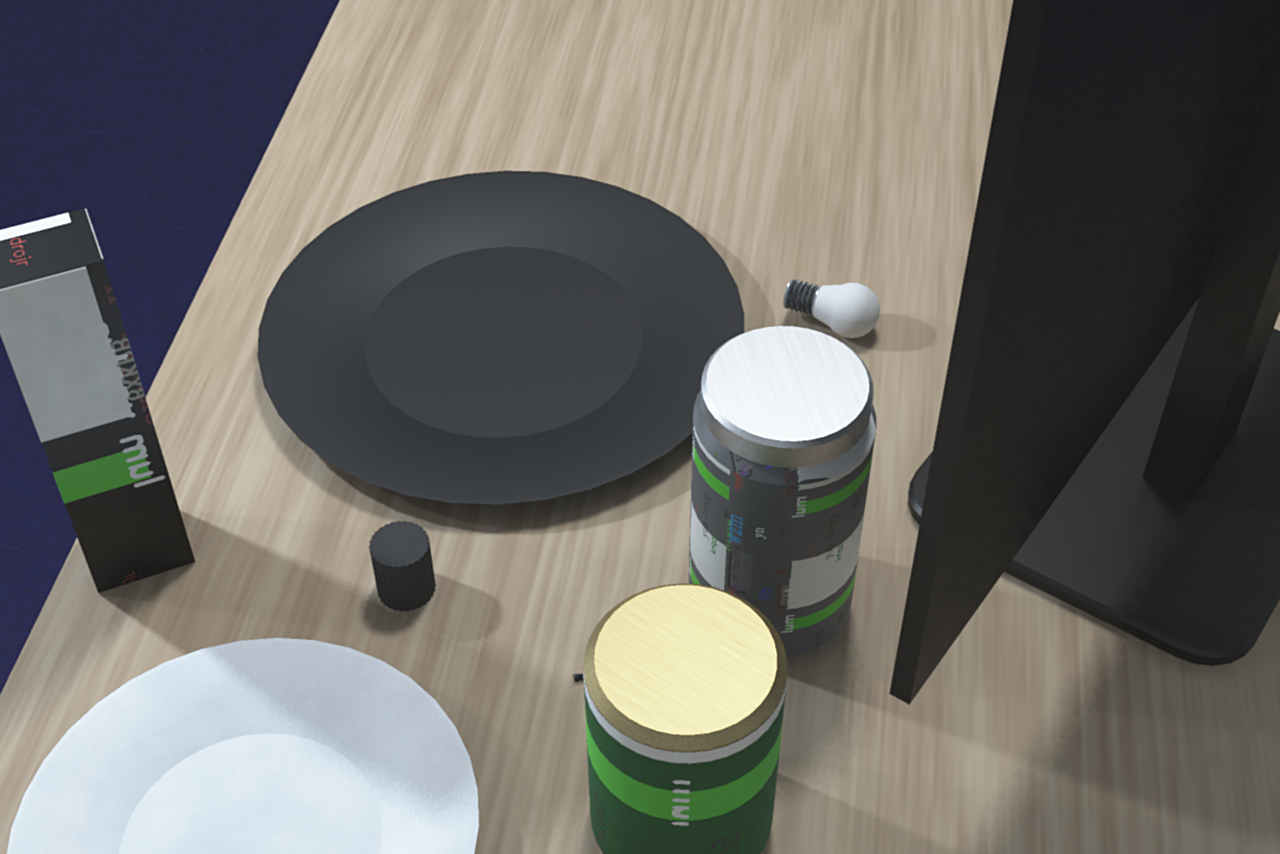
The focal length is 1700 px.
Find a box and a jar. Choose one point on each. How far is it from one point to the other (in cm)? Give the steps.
Box: at (88, 400), depth ~ 69.7 cm
Jar: at (782, 478), depth ~ 66.1 cm
Difference across the image ~ 28.3 cm
Depth difference = 69.7 - 66.1 = 3.6 cm
Distance = sqrt(difference across the image**2 + depth difference**2) = sqrt(28.3**2 + 3.6**2) = 28.5 cm
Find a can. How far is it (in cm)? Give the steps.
Pixel: (683, 723)
Edge pixels: (586, 718), (782, 718)
Size in the image = 782 - 586 = 196 px
Physical size ~ 7.0 cm
Depth = focal length * physical size / size in the image = 1700 * 7.0 / 196 = 60.7 cm
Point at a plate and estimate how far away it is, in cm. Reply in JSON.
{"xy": [497, 336], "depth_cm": 88.6}
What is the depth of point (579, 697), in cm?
73.6
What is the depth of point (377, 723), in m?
0.71
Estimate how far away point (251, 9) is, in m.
2.35
